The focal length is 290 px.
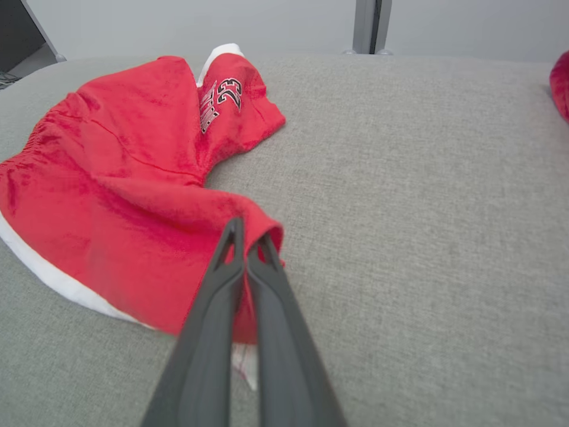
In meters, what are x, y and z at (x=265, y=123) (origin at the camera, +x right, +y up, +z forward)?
(-0.017, 0.081, 0.256)

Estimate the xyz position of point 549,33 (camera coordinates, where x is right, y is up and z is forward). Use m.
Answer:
(0.450, 0.306, 0.518)

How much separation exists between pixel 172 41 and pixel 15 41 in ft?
5.647

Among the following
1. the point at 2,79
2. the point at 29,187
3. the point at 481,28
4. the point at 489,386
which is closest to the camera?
the point at 489,386

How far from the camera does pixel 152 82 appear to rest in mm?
264

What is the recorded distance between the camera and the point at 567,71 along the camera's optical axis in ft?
0.856

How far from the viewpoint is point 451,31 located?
560 millimetres

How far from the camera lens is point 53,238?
19.4 centimetres

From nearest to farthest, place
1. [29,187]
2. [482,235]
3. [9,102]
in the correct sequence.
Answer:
[482,235] < [29,187] < [9,102]

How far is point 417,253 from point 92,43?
1.090 m

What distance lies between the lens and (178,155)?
0.220 m

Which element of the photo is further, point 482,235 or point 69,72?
point 69,72

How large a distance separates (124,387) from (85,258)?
0.297 feet

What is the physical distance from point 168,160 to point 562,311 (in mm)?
257

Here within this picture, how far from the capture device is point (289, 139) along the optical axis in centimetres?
25.2

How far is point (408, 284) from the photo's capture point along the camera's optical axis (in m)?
0.170

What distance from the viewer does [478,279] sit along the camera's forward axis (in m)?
0.170

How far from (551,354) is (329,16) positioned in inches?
25.50

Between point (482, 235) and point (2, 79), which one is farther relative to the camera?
point (2, 79)

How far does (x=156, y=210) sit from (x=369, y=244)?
0.441 feet

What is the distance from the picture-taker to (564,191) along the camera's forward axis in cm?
20.3

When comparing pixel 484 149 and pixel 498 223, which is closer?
pixel 498 223

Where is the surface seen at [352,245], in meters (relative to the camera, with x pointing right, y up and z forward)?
(0.041, -0.019, 0.185)
